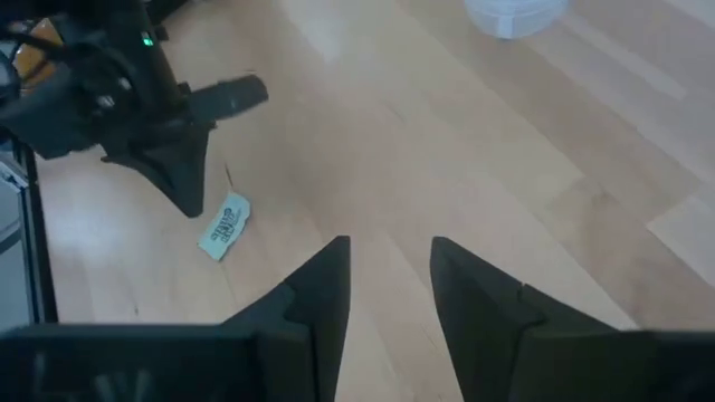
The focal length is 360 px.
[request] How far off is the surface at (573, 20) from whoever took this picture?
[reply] around 30.0 cm
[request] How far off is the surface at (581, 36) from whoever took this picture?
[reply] around 29.3 cm
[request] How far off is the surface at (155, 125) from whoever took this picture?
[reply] around 24.9 cm
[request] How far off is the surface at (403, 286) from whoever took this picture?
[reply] around 26.6 cm
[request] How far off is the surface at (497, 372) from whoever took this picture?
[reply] around 6.8 cm
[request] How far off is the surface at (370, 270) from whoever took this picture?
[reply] around 27.8 cm
